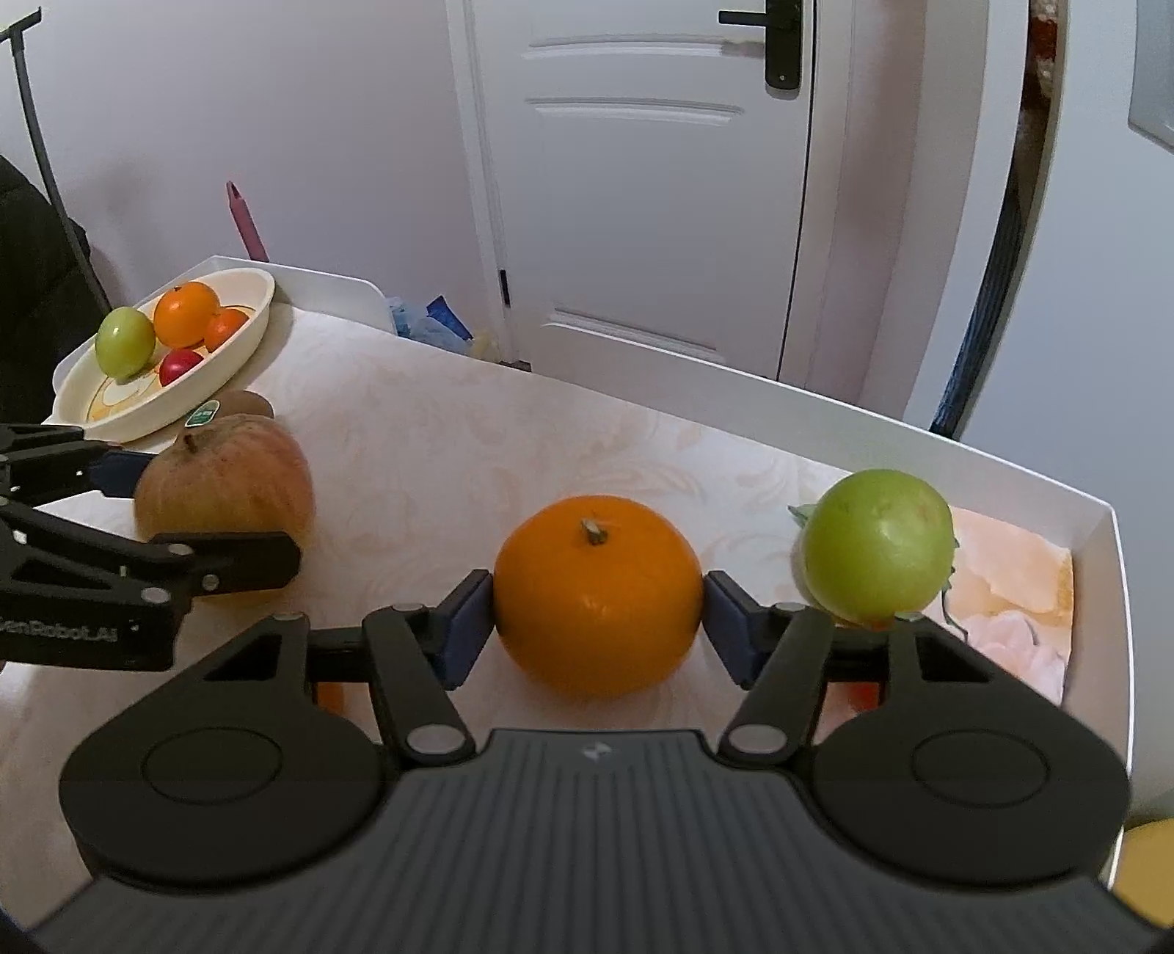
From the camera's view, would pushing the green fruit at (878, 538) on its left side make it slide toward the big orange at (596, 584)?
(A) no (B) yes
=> (A)
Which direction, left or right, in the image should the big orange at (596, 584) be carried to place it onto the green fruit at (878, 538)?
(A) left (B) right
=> (B)
